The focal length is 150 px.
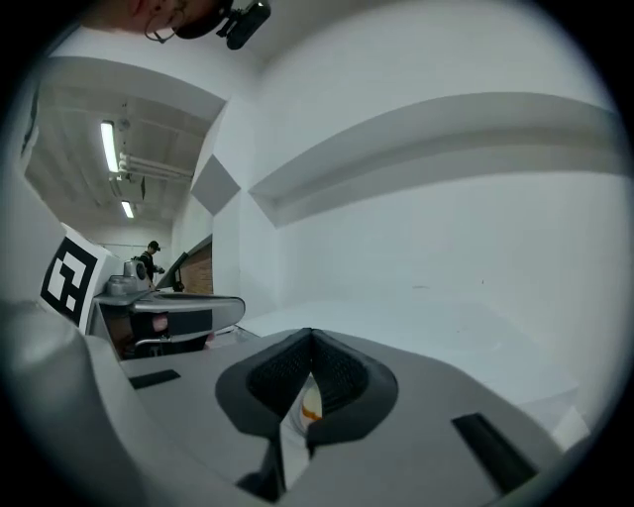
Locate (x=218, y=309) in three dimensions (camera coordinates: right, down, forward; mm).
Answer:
(-99, 57, 129)

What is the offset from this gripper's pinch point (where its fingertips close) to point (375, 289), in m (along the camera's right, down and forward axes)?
(0.195, 0.064, 0.343)

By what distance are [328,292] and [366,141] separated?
540mm

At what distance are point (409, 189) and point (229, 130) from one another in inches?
33.80

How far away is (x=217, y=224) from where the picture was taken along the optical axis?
76.0 centimetres

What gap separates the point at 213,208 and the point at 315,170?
0.647 metres

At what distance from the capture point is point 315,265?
0.594 metres

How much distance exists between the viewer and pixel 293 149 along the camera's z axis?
47.1 centimetres

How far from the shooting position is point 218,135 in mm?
522

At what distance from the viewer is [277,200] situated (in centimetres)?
75.5

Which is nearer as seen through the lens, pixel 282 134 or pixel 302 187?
pixel 282 134

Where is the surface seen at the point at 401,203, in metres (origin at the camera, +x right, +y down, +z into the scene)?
(0.262, -0.153, 0.414)

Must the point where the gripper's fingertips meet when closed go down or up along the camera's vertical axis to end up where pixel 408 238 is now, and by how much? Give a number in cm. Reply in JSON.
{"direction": "up", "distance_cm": 9.7}

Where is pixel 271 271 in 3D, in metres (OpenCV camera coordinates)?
(-0.215, 0.091, 0.698)

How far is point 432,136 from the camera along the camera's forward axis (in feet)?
1.094

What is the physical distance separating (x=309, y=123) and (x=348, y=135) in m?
0.172

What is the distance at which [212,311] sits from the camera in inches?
4.87

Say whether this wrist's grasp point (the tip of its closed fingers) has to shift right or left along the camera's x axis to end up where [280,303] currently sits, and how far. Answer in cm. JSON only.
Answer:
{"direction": "left", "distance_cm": 17.0}

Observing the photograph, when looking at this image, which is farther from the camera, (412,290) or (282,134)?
(282,134)

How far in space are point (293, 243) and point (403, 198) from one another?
47.3cm

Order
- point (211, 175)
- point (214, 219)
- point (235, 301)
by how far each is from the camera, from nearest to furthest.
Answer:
point (235, 301)
point (211, 175)
point (214, 219)

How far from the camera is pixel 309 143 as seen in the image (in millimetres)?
426

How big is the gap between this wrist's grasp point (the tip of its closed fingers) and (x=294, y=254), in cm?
56.8

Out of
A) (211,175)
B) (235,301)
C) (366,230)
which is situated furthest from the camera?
(211,175)

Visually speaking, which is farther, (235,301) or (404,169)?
(404,169)

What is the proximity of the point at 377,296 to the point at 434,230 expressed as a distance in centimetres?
26.0

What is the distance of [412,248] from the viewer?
393 millimetres
